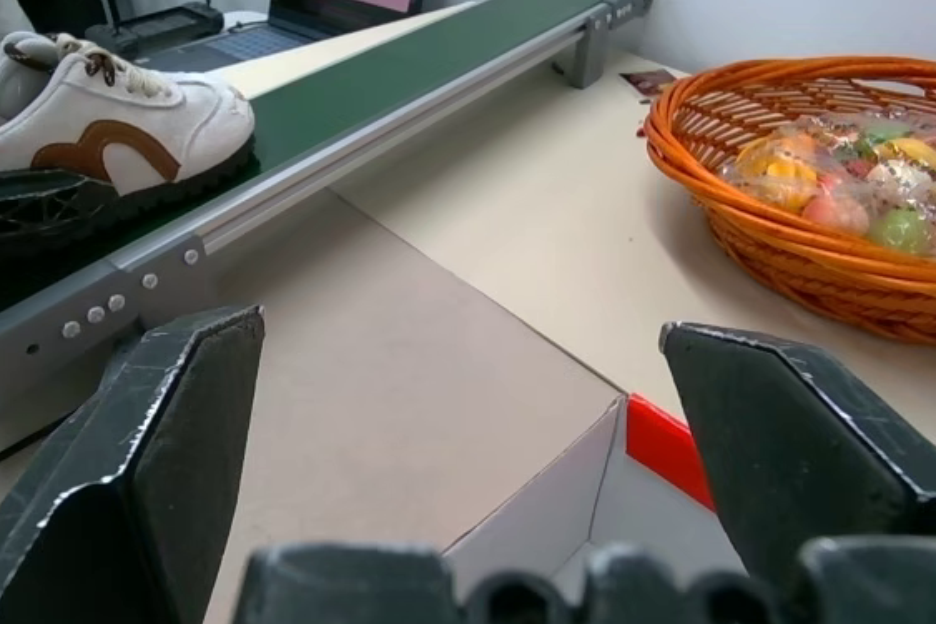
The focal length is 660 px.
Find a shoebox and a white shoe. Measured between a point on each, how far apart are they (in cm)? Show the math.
Shoebox: pixel (627, 483), depth ≈ 22.1 cm
White shoe: pixel (62, 104), depth ≈ 25.5 cm
Offset across the image ≈ 25.2 cm
Depth offset = 25.5 − 22.1 = 3.4 cm
Total distance = √(offset across the image² + depth offset²) = √(25.2² + 3.4²) = 25.4 cm
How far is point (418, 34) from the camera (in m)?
0.515
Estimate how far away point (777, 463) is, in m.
0.075
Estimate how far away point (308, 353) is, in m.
0.335
